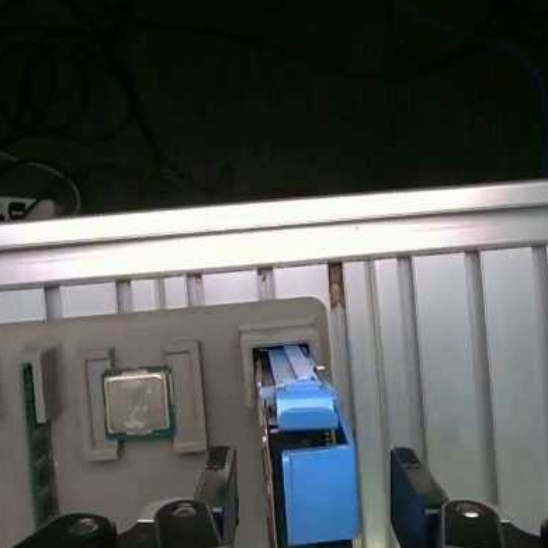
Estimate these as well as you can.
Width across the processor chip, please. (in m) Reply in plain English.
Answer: Edge to edge, the processor chip spans 0.034 m.
